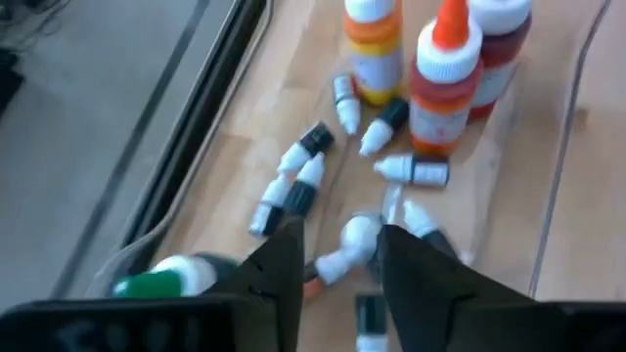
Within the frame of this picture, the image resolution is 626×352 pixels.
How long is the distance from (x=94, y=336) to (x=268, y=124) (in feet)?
0.884

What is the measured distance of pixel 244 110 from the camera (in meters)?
0.310

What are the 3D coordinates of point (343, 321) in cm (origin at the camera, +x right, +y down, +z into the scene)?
(1.9, 9.5, 21.3)

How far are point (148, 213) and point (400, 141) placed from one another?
0.225 metres

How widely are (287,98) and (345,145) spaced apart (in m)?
0.080

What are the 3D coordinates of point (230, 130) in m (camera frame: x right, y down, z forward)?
(-0.082, -0.048, 0.305)

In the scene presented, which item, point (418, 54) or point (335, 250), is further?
point (335, 250)

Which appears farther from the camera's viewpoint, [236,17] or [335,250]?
[236,17]

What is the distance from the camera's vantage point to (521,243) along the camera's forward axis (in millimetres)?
201

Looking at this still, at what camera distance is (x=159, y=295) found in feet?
0.444

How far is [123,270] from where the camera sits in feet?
0.873

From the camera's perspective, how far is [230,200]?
0.902 feet

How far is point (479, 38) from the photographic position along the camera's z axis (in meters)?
0.151

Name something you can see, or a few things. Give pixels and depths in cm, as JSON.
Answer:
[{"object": "small food coloring bottles", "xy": [304, 181], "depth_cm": 24.3}]

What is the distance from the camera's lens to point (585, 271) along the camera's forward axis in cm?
18.6

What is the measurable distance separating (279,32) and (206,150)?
0.150 m

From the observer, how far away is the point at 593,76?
0.750 feet

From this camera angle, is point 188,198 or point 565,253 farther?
point 188,198
